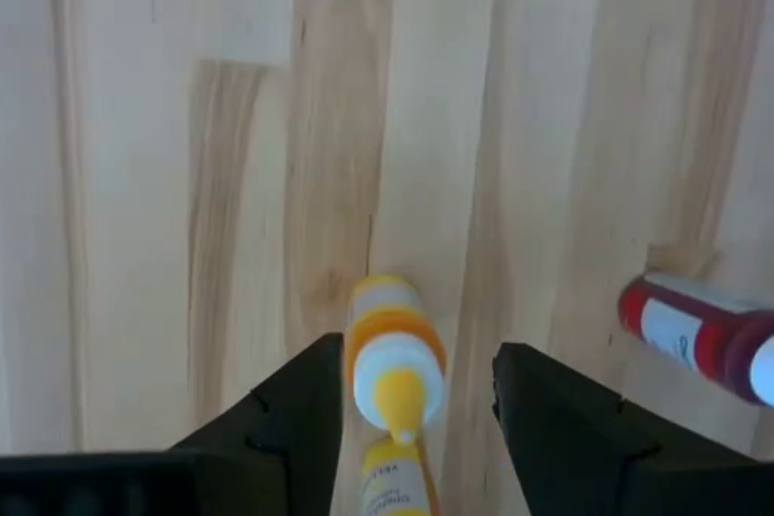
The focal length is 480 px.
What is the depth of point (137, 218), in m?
0.222
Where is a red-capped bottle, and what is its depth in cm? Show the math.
Position in the image: (737, 340)
Opposite edges: (726, 387), (756, 304)
Apparent size = √((756 − 726)² + (387 − 304)²) = 88 px
True size ≈ 3.2 cm
Distance = focal length × true size / apparent size = 480 × 3.2 / 88 = 17.5 cm
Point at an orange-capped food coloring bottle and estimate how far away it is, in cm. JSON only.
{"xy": [395, 357], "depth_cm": 14.2}
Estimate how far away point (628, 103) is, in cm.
22.2
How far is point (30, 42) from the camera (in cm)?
20.5
